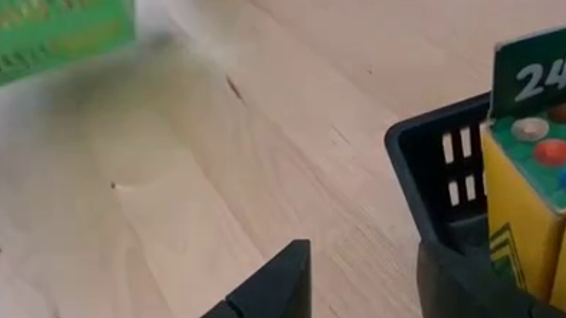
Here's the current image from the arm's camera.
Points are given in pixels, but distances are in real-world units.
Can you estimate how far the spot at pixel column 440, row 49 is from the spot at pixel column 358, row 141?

Approximately 0.072 metres

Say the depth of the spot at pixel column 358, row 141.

Approximately 0.228 metres

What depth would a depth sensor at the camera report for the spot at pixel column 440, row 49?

Approximately 0.247 metres

